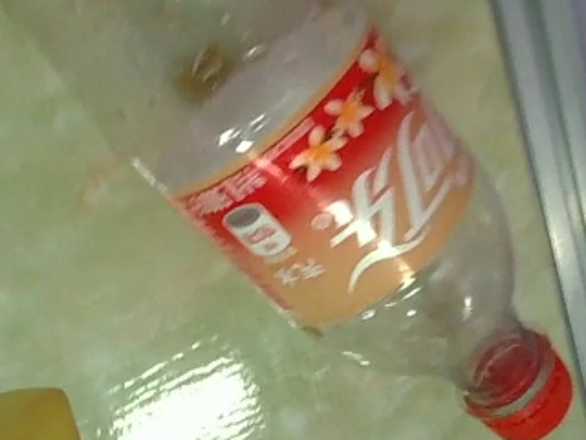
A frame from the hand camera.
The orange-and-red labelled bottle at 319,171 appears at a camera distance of 14.5 cm.
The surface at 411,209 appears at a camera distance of 15.2 cm.
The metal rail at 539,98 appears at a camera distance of 25.4 cm.
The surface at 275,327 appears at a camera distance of 21.8 cm.
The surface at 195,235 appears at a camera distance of 20.4 cm.
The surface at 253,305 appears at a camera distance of 21.4 cm.
